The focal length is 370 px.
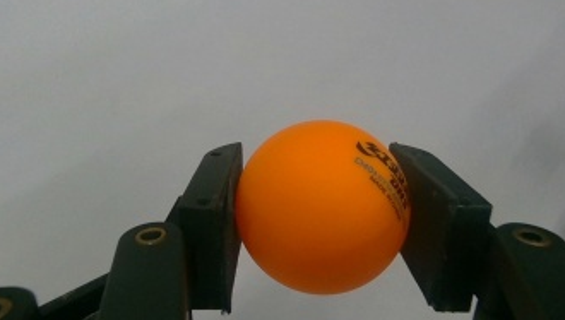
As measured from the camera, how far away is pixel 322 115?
0.23m

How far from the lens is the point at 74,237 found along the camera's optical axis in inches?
6.46

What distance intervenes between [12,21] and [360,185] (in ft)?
0.72

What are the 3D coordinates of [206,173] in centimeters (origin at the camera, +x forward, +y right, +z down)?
(9.0, -1.9, 0.3)

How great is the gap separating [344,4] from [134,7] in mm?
147

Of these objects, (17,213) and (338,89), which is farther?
(338,89)

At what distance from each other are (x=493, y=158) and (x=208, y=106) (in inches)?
7.45

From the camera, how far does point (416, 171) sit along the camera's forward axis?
9.0cm

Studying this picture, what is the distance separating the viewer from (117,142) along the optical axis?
187 mm

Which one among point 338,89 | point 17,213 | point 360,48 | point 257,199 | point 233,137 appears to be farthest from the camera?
point 360,48

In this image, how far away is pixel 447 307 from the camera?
81 millimetres

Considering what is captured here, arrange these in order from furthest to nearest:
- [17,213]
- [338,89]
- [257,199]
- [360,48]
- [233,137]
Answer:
[360,48] → [338,89] → [233,137] → [17,213] → [257,199]

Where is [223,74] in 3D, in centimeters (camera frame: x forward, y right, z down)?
(22.1, -3.5, -5.1)

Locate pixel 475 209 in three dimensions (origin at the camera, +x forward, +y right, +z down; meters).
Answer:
(0.074, 0.038, 0.010)

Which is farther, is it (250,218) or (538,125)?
(538,125)

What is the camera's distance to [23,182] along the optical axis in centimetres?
16.8

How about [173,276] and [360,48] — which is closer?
[173,276]

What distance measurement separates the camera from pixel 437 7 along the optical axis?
0.986 feet

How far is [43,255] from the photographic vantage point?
0.517ft

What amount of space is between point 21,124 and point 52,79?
29 millimetres

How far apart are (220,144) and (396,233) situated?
0.437 ft

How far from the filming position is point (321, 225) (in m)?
0.08

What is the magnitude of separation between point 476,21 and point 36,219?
0.34 metres
